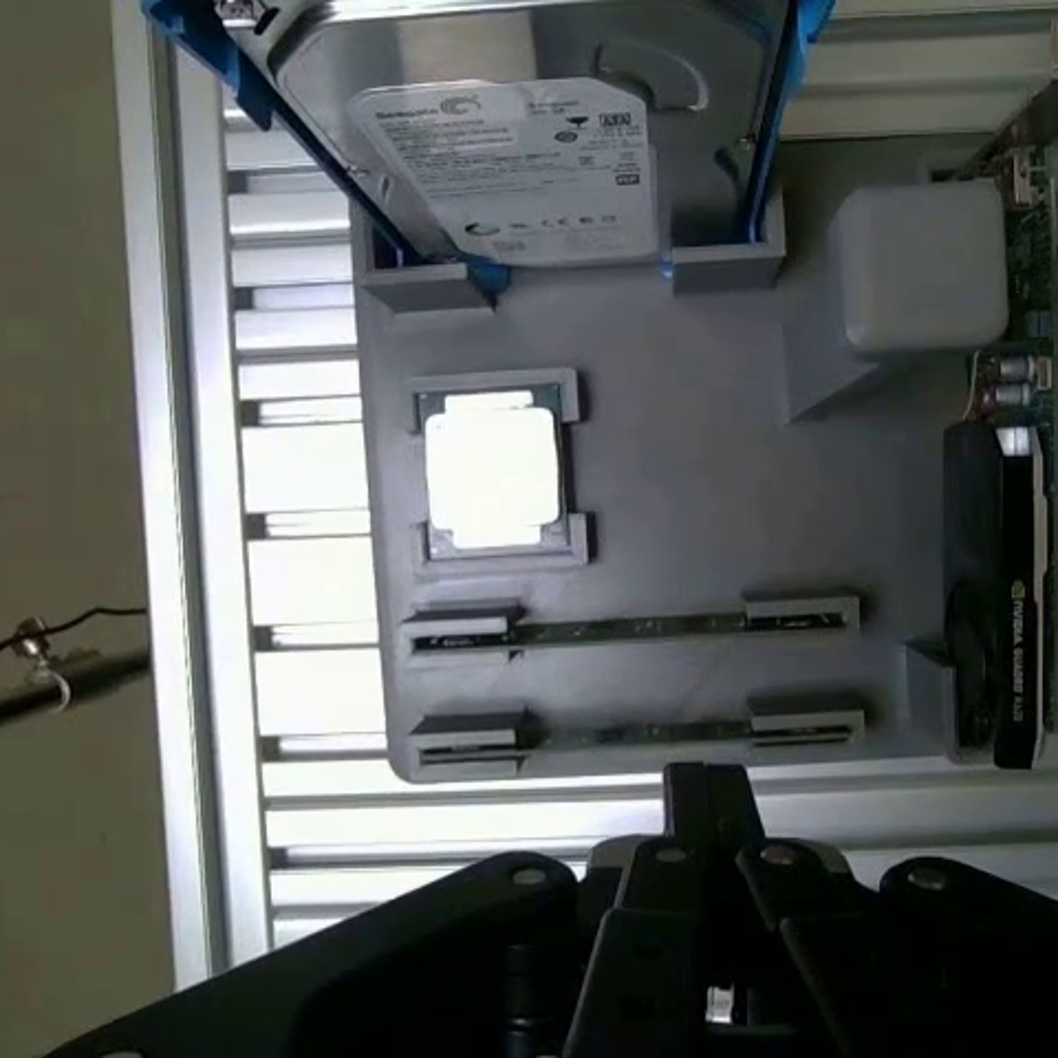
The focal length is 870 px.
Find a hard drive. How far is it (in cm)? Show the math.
Position in the image: (545, 133)
Edge pixels: (309, 133), (774, 133)
Size in the image = 774 - 309 = 465 px
True size ≈ 10.3 cm
Depth = focal length * true size / size in the image = 870 * 10.3 / 465 = 19.3 cm
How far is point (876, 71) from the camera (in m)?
0.293
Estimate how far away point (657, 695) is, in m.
0.293
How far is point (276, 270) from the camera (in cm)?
30.1
